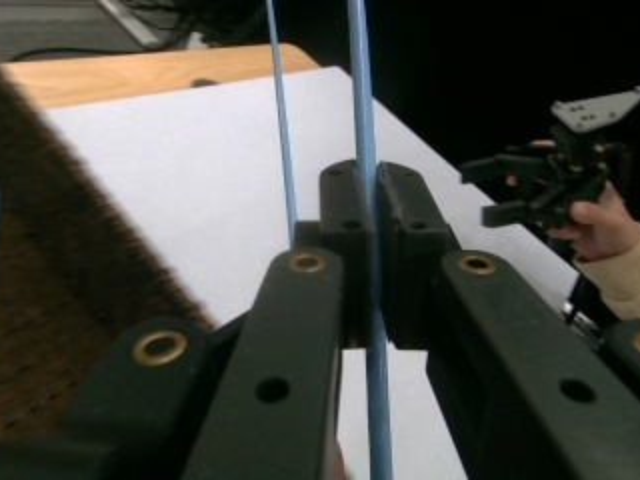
As far as I can tell, the spot at x=5, y=365 is 26 cm from the camera.
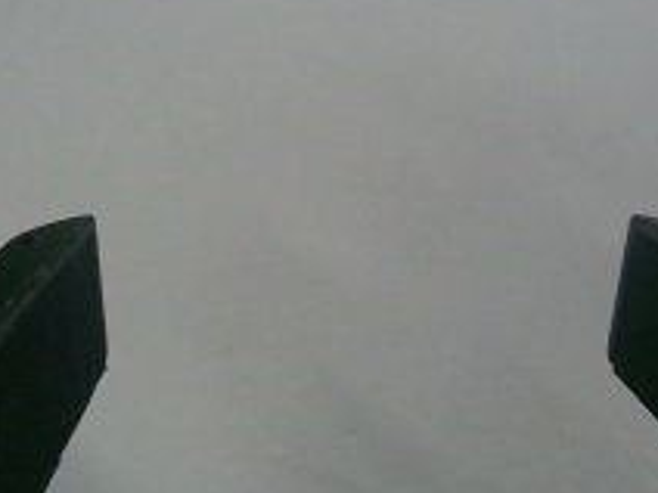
As far as I can tell, the spot at x=557, y=113 is 21 cm from the camera.
